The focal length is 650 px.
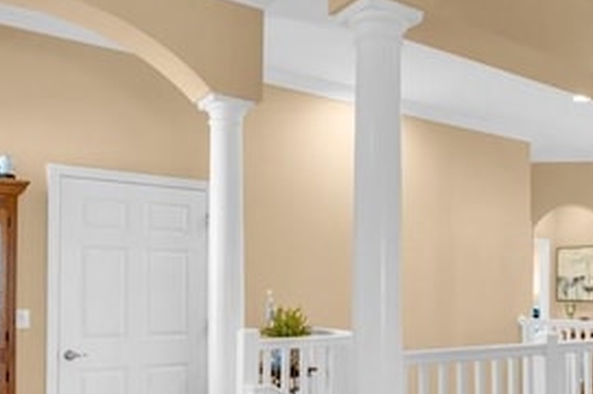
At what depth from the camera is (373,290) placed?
2210 millimetres

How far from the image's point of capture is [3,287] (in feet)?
12.9

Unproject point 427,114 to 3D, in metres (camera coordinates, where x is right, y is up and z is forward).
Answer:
(1.17, 0.71, 5.66)

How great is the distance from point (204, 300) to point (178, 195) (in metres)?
0.73

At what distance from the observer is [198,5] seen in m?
3.51

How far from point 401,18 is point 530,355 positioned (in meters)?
1.62

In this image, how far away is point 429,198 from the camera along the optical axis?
18.2 feet

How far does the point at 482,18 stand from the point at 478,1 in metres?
0.07

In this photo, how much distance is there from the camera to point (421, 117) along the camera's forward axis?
18.6 feet

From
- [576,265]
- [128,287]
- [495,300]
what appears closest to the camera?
[128,287]

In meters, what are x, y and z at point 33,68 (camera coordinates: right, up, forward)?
(-1.48, 0.72, 4.38)

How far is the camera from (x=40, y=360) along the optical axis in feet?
13.8

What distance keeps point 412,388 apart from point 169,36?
2.49 m

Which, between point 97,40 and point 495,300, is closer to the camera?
point 97,40

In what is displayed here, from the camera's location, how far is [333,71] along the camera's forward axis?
4.81 m

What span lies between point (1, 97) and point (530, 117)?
406 cm

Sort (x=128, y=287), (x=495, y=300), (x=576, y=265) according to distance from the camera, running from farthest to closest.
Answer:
(x=576, y=265) > (x=495, y=300) > (x=128, y=287)

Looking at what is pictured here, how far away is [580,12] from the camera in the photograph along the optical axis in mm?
3077

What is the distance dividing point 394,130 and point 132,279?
2.66 m

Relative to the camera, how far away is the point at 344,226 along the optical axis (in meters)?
5.08

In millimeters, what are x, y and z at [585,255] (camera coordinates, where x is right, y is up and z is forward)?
(3754, -725, 7850)

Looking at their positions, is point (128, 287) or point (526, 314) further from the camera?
point (526, 314)
